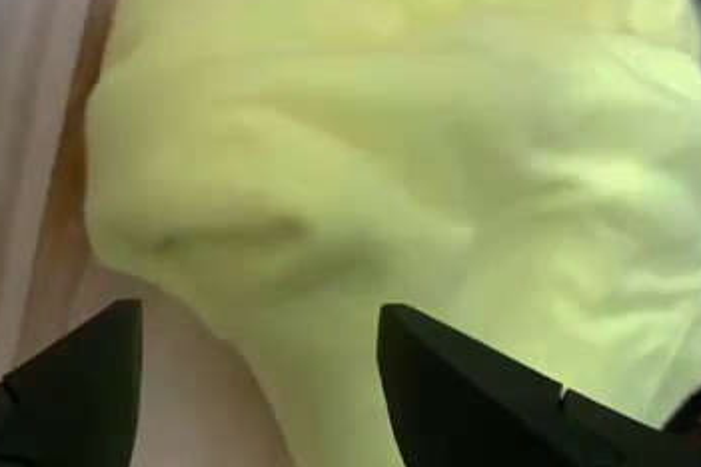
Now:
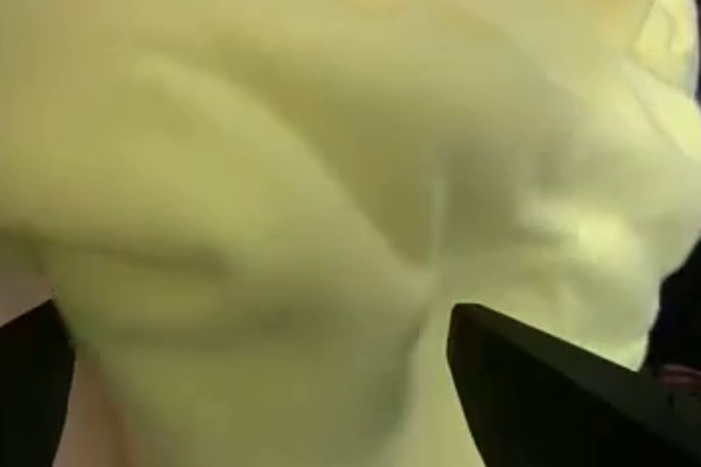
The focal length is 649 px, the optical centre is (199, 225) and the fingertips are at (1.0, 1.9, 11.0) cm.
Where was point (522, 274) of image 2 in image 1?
[550, 216]
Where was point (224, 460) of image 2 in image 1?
[335, 396]
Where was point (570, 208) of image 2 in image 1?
[578, 158]
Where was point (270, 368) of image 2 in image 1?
[348, 317]
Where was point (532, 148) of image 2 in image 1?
[515, 122]
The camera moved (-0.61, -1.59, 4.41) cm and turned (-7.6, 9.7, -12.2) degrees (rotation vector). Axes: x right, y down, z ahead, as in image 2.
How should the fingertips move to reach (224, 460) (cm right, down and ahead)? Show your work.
Match in image 1: (335, 396)
Lens distortion: small
Corrected for the turn = (335, 396) rotated by (7.6, -9.7, 12.2) degrees = (193, 317)
Parallax in y = 317 - 460 = -143 px
Pixels from centre = 317 - 225 = 92 px
Depth = (focal length · move down - pixels from centre · move ahead) / parallax = (649 · (-1.59) - 92 · 4.41) / (-143) = (-1031.91 - 405.72) / (-143) = -1437.63 / (-143) = 10.1 cm
Right of the camera = (x - centre x) · depth / focal length = (224 - 199) · 10.1 / 649 = 0.4 cm
Down from the camera = (y - centre y) · depth / focal length = (460 - 225) · 10.1 / 649 = 3.7 cm
Offset = (right, down, depth) - fingertips = (0.4, 3.7, 10.1) - (1.0, 1.9, 11.0) = (-0.6, 1.8, -0.9) cm
Is that point where the fingertips would close? maybe
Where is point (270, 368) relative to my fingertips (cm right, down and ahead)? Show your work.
Match in image 1: (348, 317)
Lens distortion: small
Corrected for the turn = (348, 317) rotated by (7.6, -9.7, 12.2) degrees = (222, 247)
Parallax in y = 247 - 368 = -121 px
Pixels from centre = 247 - 225 = 22 px
Depth = (focal length · move down - pixels from centre · move ahead) / parallax = (649 · (-1.59) - 22 · 4.41) / (-121) = (-1031.91 - 97.02) / (-121) = -1128.93 / (-121) = 9.3 cm
Right of the camera = (x - centre x) · depth / focal length = (270 - 199) · 9.3 / 649 = 1.0 cm
Down from the camera = (y - centre y) · depth / focal length = (368 - 225) · 9.3 / 649 = 2.0 cm
Offset = (right, down, depth) - fingertips = (1.0, 2.0, 9.3) - (1.0, 1.9, 11.0) = (0.0, 0.1, -1.7) cm
Is that point where the fingertips would close? yes
